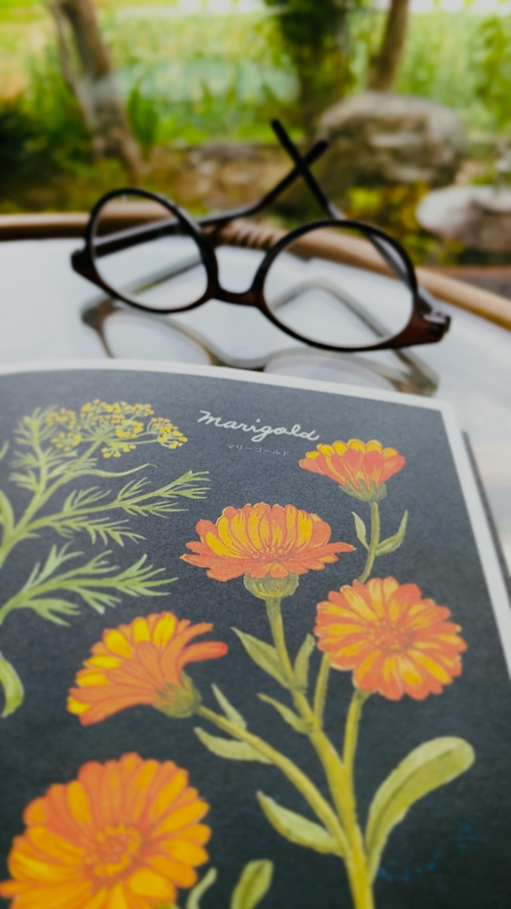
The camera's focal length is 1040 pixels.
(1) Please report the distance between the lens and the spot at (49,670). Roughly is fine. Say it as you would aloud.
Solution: Two hundred forty-nine millimetres.
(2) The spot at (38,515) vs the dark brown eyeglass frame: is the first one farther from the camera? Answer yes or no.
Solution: No.
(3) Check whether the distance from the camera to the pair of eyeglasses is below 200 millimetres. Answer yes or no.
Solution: No.
